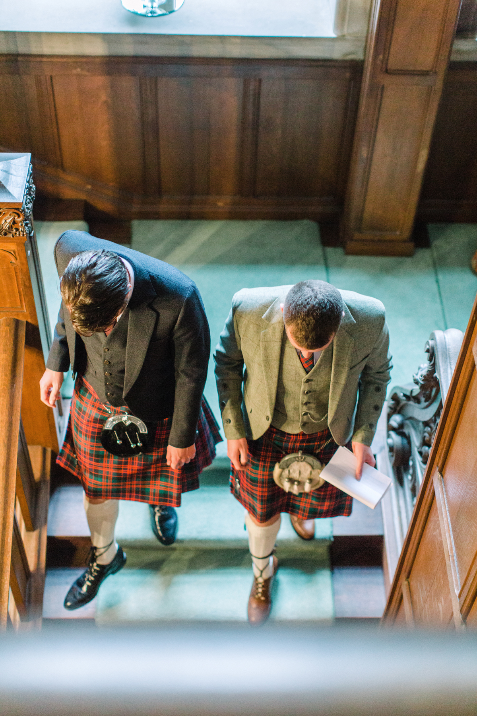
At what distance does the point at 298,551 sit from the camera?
3.07 metres

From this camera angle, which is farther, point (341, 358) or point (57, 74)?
point (57, 74)

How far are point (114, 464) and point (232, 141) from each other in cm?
238

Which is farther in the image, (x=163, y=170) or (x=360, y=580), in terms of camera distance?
(x=163, y=170)

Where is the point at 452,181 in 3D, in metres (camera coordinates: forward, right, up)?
(4.25, 1.39, 1.14)

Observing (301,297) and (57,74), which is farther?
(57,74)

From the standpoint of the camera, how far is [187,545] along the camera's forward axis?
3.05 m

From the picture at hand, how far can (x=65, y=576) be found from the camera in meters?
3.01

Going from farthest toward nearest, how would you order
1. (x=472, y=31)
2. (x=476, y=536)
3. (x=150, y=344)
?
1. (x=472, y=31)
2. (x=150, y=344)
3. (x=476, y=536)

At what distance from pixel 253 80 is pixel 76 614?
2.97 metres

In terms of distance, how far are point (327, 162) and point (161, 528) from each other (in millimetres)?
2479

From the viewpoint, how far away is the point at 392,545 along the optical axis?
2992mm

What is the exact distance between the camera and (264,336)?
2045mm

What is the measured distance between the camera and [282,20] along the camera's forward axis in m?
3.81

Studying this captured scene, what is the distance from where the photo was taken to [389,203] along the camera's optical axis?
394cm

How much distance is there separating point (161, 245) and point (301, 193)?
981 mm

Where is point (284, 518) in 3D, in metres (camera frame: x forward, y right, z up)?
(3.12, 0.22, -0.76)

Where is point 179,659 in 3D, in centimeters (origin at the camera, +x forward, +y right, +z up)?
(27, -2, -12)

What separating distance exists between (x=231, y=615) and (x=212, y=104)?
2.80 m

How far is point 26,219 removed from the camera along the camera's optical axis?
215 cm

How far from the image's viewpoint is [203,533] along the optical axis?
3037 mm

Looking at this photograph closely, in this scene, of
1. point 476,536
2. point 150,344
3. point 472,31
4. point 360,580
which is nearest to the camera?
point 476,536

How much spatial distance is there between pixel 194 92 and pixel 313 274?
4.15 ft
